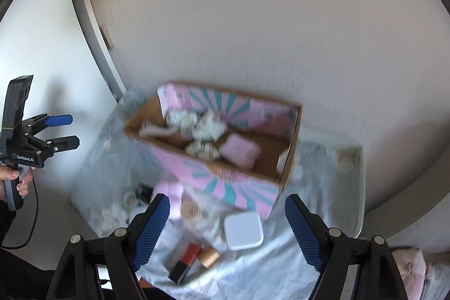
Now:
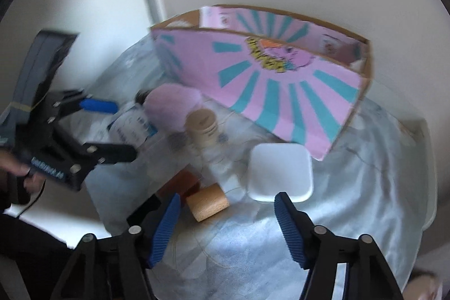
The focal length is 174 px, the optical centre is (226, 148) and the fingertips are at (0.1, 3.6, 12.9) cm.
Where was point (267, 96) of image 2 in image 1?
[225, 188]
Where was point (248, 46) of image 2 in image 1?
[207, 167]
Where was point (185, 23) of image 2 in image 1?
[152, 127]
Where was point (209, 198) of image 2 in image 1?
[209, 254]
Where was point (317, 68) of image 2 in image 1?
[252, 181]
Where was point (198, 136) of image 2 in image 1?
[190, 219]
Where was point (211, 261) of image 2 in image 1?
[220, 284]
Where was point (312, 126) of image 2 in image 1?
[258, 201]
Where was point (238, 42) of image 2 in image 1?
[199, 164]
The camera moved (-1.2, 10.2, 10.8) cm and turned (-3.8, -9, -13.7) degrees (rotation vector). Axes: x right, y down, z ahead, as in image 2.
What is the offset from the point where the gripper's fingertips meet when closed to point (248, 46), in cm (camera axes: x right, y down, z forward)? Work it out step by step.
Same point in image 1: (207, 167)
Lens distortion: too large to triangulate
Depth by eye: about 13.9 cm
Right of the camera: about 2.0 cm
Down from the camera: about -9.4 cm
Offset = (right, down, depth) - fingertips = (2.0, -9.4, 13.9) - (0.1, 3.6, 12.9) = (1.9, -13.0, 1.0) cm
Between the fingers? no
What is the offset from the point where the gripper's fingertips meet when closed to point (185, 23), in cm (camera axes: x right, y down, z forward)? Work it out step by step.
Same point in image 1: (152, 127)
Lens distortion: too large to triangulate
Depth by eye: about 20.3 cm
Right of the camera: about -6.0 cm
Down from the camera: about -18.6 cm
Offset = (right, down, depth) - fingertips = (-6.0, -18.6, 20.3) - (0.1, 3.6, 12.9) = (-6.1, -22.2, 7.4) cm
Between the fingers? no
